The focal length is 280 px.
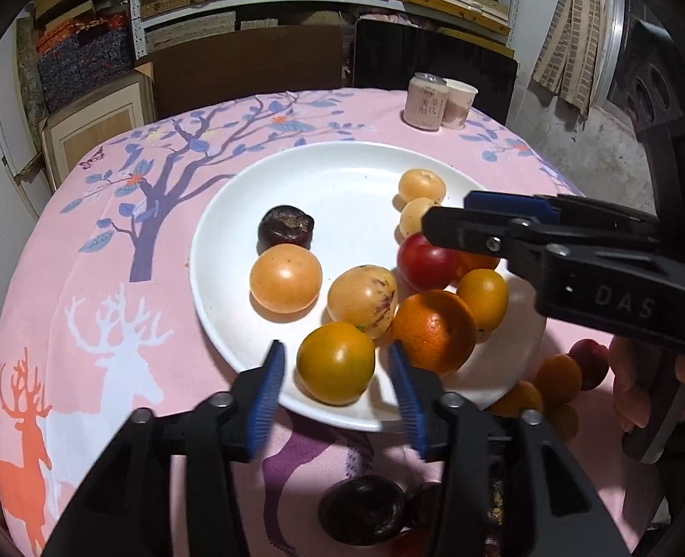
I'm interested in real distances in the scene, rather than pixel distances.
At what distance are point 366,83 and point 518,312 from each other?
121.7cm

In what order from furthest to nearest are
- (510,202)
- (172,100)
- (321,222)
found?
(172,100) → (321,222) → (510,202)

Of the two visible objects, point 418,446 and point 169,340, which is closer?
point 418,446

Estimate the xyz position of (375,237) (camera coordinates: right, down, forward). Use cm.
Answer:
(2.7, -3.2, 21.8)

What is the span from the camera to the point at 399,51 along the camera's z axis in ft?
2.93

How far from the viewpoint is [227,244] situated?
18.3 cm

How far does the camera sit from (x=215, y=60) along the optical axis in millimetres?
779

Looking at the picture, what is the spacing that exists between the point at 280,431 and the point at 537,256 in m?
0.14

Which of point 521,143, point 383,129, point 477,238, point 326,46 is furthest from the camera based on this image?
point 326,46

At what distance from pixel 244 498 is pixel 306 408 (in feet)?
0.23

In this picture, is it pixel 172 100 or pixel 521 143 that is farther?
pixel 172 100

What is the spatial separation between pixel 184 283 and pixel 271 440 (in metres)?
0.13

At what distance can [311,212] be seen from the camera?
0.23 meters

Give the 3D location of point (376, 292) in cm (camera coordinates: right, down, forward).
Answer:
(1.7, 0.7, 13.8)

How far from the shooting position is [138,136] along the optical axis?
0.34 meters

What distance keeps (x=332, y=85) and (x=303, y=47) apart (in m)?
0.23

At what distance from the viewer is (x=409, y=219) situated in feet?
0.65

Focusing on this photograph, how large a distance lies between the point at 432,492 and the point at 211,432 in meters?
0.11

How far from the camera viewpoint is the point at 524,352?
0.14 metres

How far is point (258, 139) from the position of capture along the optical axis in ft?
1.07

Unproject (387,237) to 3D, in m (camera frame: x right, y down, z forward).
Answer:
(0.037, -0.033, 0.220)

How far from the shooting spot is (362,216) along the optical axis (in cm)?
23.2

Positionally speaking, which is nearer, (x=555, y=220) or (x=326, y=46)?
(x=555, y=220)
